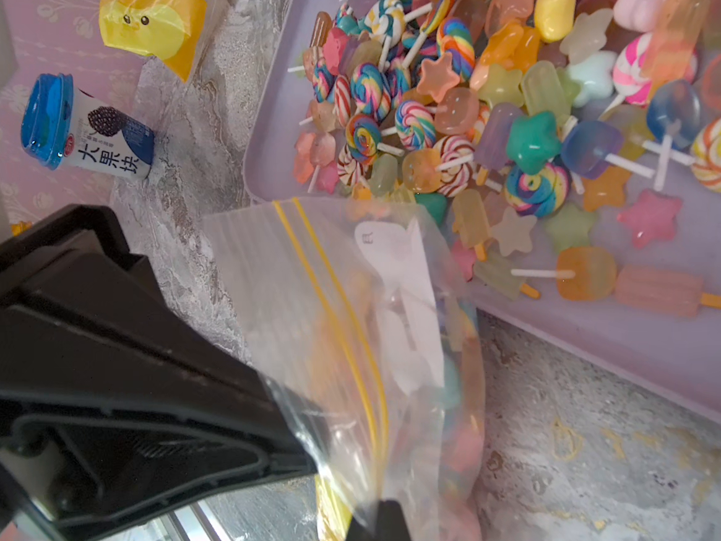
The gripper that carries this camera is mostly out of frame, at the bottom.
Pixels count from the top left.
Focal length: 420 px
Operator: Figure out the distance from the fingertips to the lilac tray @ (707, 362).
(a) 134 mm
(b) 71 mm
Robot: (a) 134 mm
